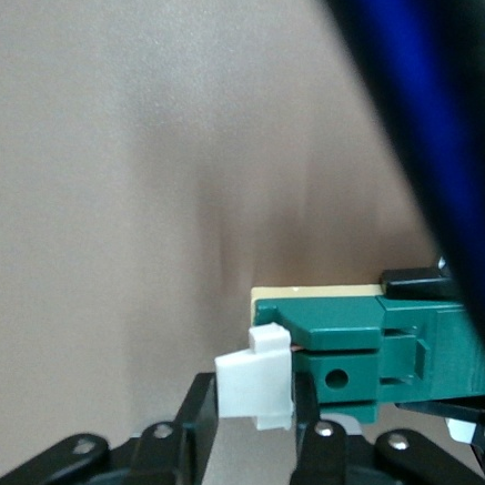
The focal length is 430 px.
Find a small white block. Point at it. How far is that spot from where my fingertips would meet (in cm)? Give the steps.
Where the fingertips would meet: pixel (255, 400), depth ≈ 16.4 cm
Small white block: pixel (254, 380), depth ≈ 15.3 cm
Forward = object depth - fingertip depth = 15.3 - 16.4 = -1.1 cm
Right of the fingertips ≈ 0.1 cm
Down from the fingertips ≈ -1.1 cm
Total distance = √(forward² + right² + down²) = √((-1.1)² + 0.1² + (-1.1)²) = 1.6 cm
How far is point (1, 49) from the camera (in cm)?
16.6
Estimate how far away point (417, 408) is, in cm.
18.8
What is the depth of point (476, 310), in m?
0.182
